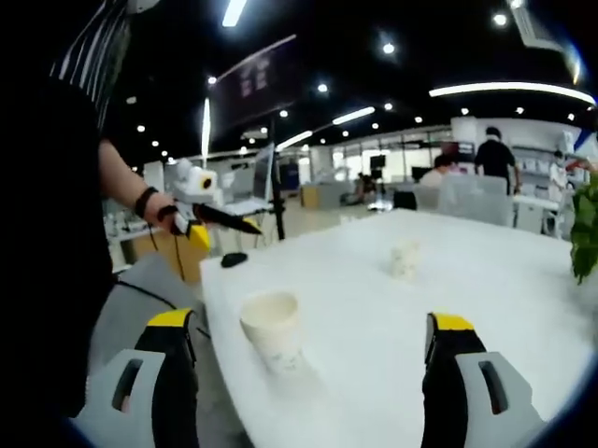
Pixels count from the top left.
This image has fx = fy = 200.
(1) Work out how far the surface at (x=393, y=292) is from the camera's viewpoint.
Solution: That's 0.38 metres.
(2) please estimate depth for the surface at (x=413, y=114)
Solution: 3.99 metres from the camera.
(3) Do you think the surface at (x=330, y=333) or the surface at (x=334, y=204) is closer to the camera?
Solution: The surface at (x=330, y=333), I think.
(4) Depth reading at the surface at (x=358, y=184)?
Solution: Maybe 5.42 metres.
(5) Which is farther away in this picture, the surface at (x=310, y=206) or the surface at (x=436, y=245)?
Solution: The surface at (x=310, y=206) is farther.
